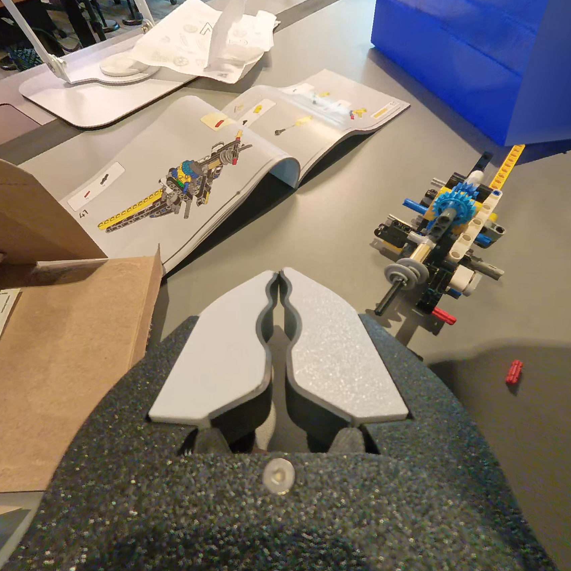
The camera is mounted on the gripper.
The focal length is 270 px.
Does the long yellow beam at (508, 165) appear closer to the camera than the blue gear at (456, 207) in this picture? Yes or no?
No.

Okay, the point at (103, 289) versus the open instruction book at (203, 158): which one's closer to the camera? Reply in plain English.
Of the point at (103, 289) and the open instruction book at (203, 158), the camera is closer to the point at (103, 289).

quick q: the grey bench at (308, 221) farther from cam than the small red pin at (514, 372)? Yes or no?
Yes.

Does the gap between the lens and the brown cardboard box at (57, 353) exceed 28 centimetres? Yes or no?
No.

